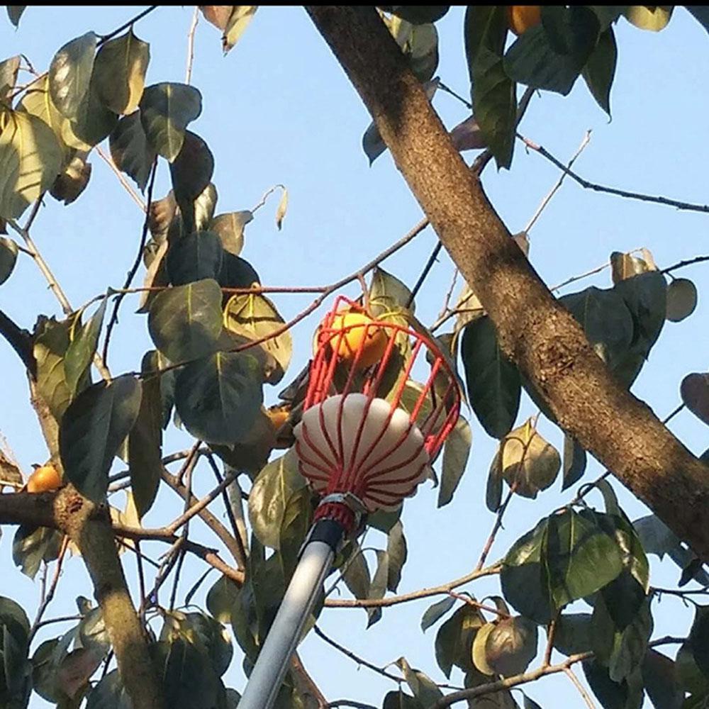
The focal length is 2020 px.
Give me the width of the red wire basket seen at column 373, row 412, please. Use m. 0.158 m
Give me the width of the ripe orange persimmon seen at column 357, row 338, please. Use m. 0.070 m
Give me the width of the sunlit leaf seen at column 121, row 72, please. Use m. 0.064 m
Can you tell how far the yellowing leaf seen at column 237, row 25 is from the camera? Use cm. 261.3 cm
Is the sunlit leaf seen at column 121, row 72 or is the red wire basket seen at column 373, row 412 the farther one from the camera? the sunlit leaf
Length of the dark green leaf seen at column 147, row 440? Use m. 0.195 m
